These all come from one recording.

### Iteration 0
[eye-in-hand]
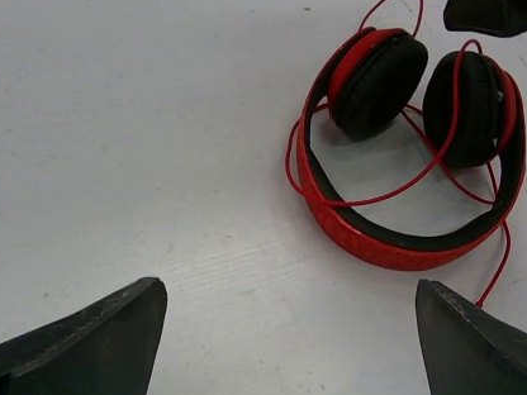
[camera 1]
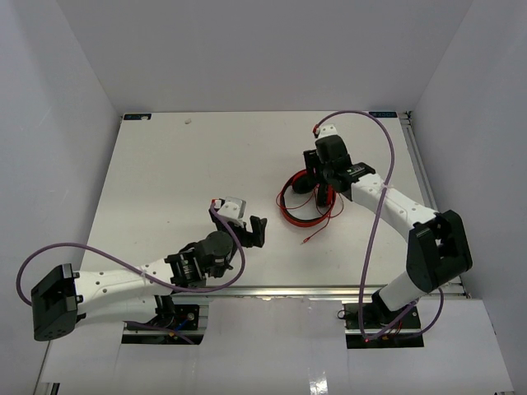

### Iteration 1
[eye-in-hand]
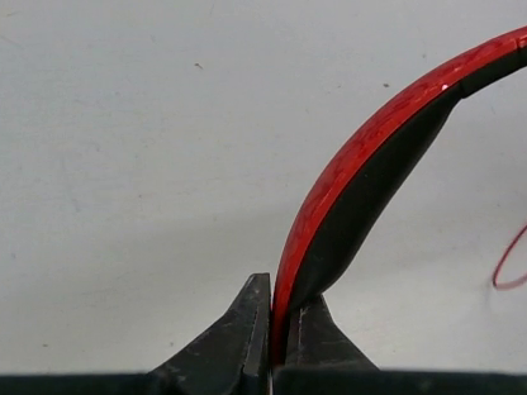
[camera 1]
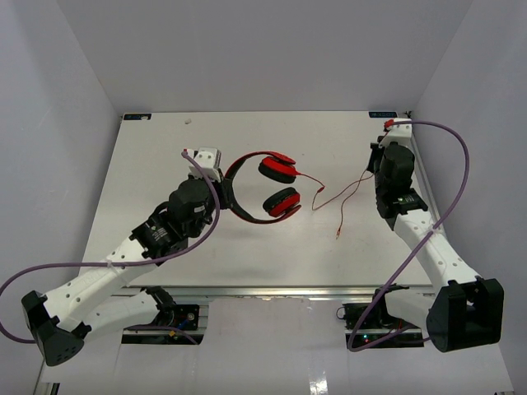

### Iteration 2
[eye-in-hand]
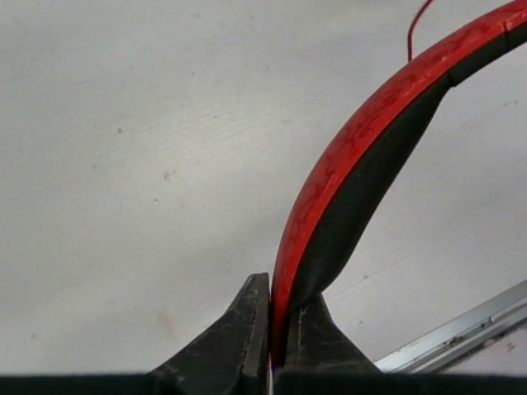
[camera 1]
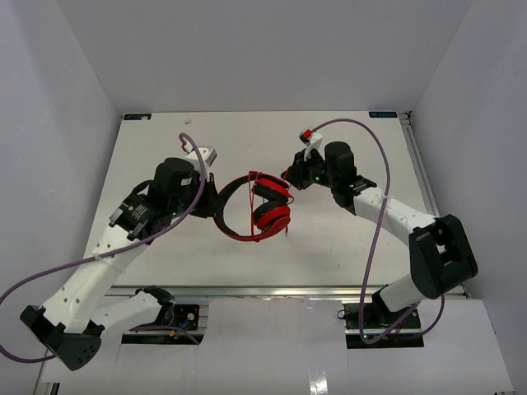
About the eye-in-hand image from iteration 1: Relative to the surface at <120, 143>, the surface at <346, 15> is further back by 120 mm.
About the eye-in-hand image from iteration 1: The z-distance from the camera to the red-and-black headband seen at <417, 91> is 111 mm.
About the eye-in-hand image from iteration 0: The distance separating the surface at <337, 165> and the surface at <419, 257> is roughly 110 mm.
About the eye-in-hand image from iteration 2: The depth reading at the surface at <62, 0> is 366 mm.
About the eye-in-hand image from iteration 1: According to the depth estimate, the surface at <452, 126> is 542 mm from the camera.
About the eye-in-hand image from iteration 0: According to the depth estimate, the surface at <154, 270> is 334 mm from the camera.
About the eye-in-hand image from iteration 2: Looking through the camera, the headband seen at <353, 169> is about 109 mm away.
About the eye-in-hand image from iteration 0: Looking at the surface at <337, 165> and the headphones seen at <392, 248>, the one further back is the surface at <337, 165>.
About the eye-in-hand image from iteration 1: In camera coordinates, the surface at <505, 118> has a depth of 557 mm.
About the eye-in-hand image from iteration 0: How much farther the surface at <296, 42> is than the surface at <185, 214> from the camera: 117 mm.
